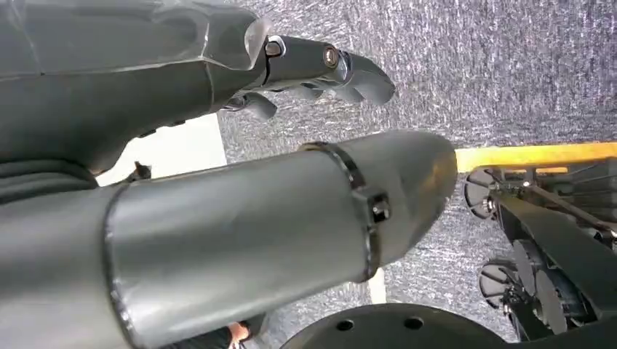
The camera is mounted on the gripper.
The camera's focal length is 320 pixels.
Given 2 meters, is the surface at <241, 153> nearer the camera than that? Yep
How far is the surface at <241, 153> located from the surface at <399, 37> in meters? Approximately 0.557 meters
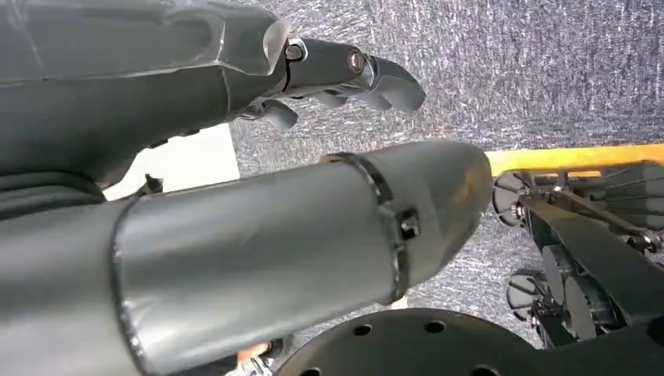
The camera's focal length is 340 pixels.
Given 1 meter, is the surface at <485, 236> nearer the camera than that? Yep
How far is the surface at <557, 128> located from the surface at <332, 146> in meters? Approximately 0.428 meters
